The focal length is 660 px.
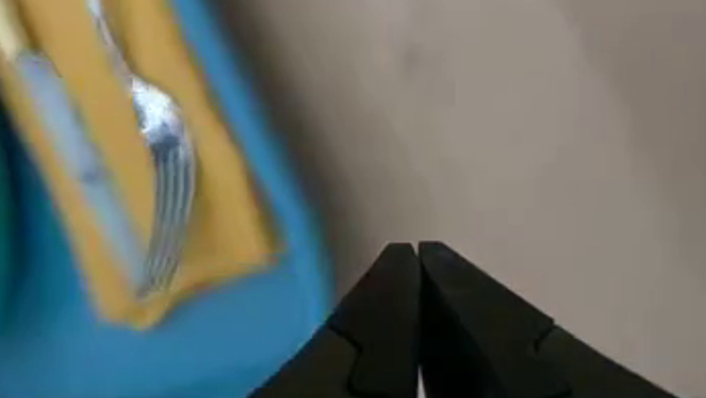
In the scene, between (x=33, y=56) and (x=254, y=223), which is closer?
(x=254, y=223)

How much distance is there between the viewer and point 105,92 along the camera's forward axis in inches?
9.38

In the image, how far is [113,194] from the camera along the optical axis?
0.838 feet

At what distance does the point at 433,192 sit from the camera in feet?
0.593

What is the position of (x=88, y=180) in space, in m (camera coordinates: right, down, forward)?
(-0.104, -0.007, 0.260)

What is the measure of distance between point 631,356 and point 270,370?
129mm

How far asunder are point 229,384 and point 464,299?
0.194m

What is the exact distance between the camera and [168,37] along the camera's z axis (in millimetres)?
205

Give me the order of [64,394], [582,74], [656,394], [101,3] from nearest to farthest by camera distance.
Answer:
[656,394]
[582,74]
[101,3]
[64,394]

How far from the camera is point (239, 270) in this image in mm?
221

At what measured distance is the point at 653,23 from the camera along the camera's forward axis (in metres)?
0.135

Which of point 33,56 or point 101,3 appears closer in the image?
point 101,3

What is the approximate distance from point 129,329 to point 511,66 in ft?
0.680

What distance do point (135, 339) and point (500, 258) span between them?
0.180 m

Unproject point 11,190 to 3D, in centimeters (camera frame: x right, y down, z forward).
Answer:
(-16.2, -0.4, 31.1)

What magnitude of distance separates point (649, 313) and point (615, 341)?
1.2 cm

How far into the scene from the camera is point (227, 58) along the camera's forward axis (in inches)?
7.26

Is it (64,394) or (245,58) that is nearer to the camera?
(245,58)

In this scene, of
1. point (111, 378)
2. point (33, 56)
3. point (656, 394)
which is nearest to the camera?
point (656, 394)

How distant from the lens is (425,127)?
176 millimetres

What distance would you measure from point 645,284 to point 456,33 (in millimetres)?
74

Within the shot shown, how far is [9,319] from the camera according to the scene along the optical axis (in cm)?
36.4

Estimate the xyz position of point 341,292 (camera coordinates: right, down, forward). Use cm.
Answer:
(-0.4, 2.9, 21.3)
